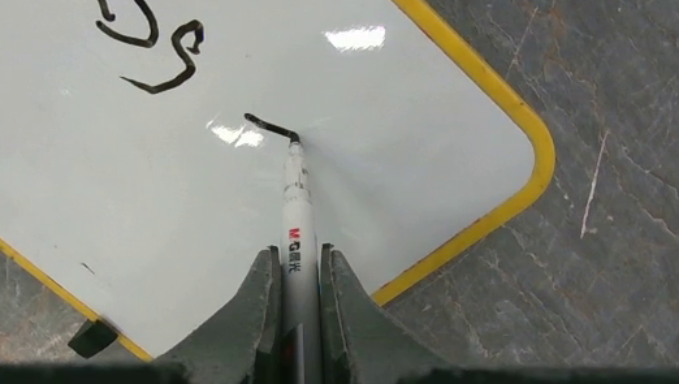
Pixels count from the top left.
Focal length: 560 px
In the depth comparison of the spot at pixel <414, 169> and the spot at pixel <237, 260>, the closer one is the spot at pixel <414, 169>.
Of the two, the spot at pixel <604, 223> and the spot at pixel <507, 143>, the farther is the spot at pixel <604, 223>.
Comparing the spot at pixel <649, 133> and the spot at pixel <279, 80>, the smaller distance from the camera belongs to the spot at pixel <279, 80>.
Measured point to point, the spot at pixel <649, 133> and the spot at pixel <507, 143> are 246mm apart.
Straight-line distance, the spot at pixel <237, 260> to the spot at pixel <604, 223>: 251mm.
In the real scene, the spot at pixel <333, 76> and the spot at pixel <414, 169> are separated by 40mm, point to point.
